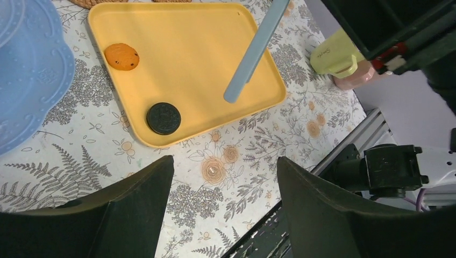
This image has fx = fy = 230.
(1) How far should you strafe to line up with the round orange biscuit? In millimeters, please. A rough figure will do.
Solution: left: 148
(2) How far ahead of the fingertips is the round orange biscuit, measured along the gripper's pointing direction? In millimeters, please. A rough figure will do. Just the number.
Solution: 205
